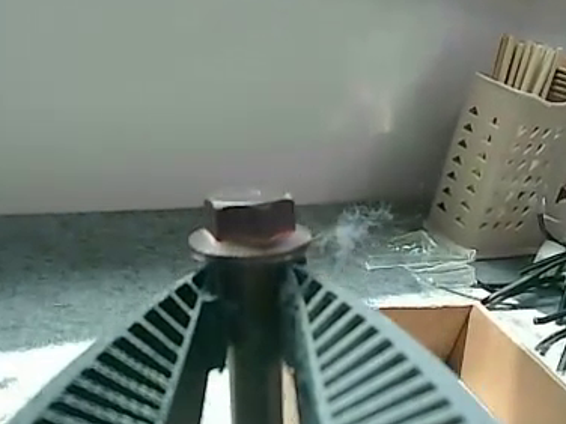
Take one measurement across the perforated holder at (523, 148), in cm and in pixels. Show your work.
Physical span ≈ 14.7 cm
Opposite edges: (495, 255), (544, 102)
Span in pixels = √((544 - 495)² + (255 - 102)²) = 161 px
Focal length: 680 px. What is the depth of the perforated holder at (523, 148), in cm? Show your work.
Distance = focal length × physical span / span in pixels = 680 × 14.7 / 161 = 62.1 cm
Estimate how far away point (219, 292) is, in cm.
12.0
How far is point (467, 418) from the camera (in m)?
0.086
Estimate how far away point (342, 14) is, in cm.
56.9
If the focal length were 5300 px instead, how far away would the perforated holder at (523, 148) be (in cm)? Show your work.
Distance = focal length × physical span / span in pixels = 5300 × 14.7 / 161 = 483.9 cm
